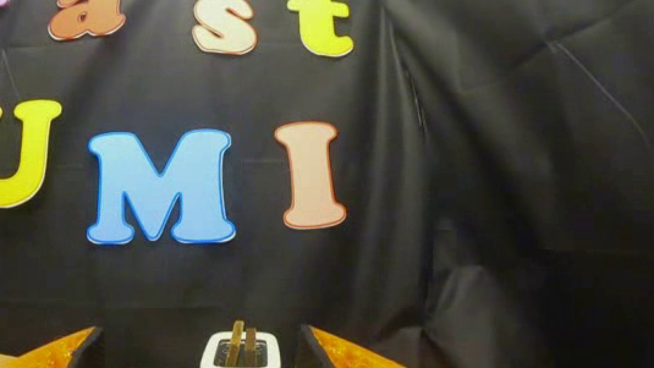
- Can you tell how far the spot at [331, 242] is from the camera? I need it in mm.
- ~992 mm
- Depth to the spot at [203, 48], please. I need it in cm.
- ~98.2 cm
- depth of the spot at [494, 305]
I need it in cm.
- ~76.3 cm
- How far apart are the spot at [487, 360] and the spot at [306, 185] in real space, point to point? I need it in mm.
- ~664 mm
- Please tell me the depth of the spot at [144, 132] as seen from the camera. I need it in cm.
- ~88.3 cm
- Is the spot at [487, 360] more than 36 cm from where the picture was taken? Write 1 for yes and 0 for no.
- 1
